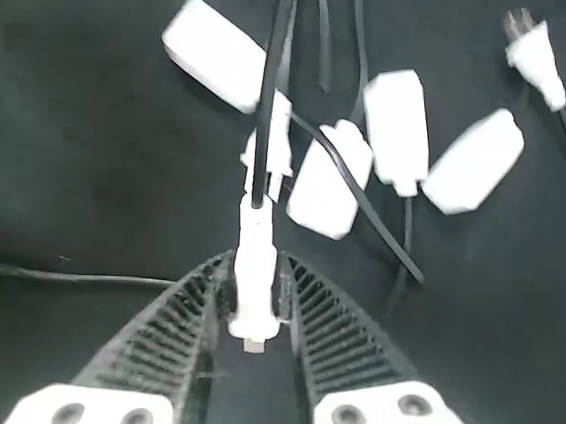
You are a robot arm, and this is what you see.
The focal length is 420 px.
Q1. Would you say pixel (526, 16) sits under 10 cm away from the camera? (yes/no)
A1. no

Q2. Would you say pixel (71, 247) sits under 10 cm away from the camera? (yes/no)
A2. no

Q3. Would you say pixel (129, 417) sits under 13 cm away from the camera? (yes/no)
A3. yes

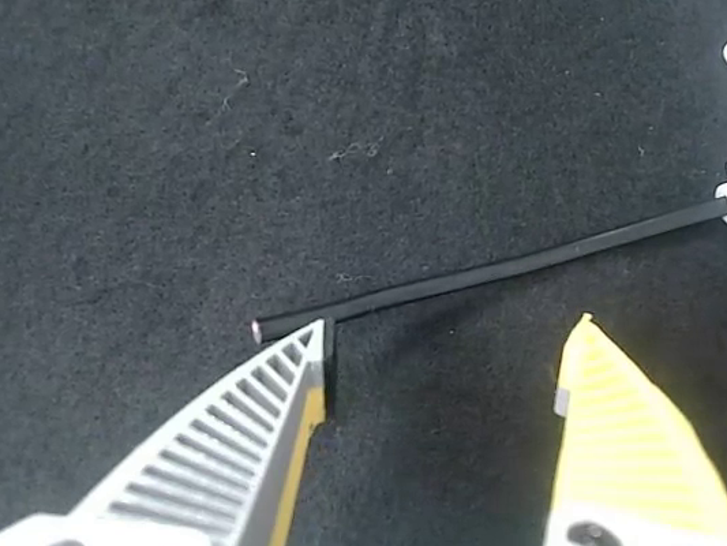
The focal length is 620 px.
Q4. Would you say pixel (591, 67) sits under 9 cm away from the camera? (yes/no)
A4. no

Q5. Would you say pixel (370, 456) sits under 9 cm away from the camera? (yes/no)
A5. no

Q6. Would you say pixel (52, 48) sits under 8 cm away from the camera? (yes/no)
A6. no

